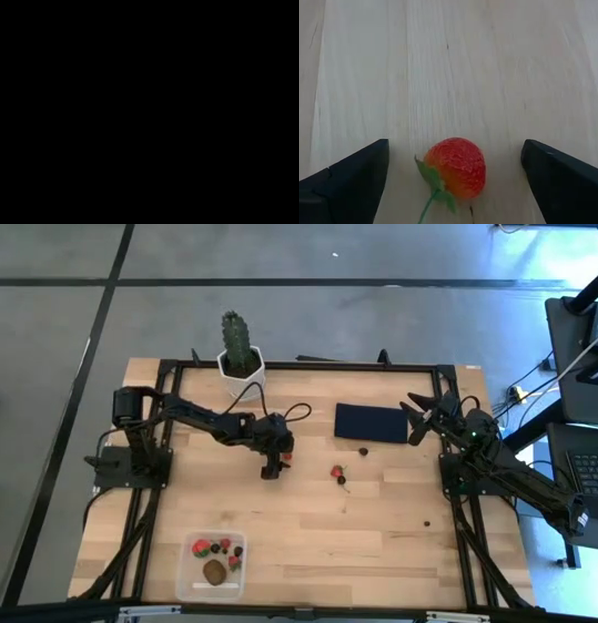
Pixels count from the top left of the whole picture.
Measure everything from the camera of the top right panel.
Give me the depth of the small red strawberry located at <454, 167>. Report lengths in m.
It's 0.094 m away.

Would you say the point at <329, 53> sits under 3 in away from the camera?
no

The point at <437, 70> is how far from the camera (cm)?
The depth is 11.8 cm.

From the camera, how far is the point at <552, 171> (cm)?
Roughly 8.5 cm from the viewpoint.

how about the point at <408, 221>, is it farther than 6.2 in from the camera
no

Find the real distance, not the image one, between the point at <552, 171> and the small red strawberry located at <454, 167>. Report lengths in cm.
My estimate is 3.5 cm.

